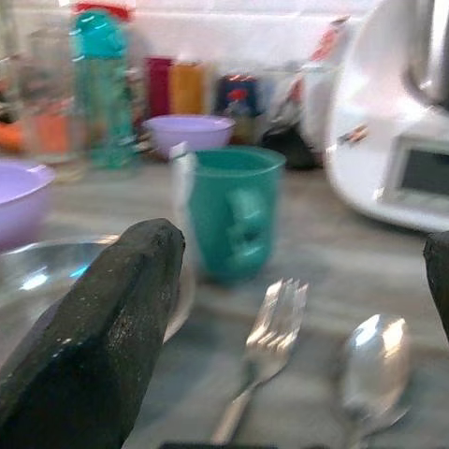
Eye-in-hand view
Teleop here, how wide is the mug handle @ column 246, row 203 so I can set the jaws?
roughly 0.02m
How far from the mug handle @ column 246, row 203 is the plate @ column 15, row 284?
roughly 0.16m
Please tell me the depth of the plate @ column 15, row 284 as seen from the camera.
roughly 0.24m
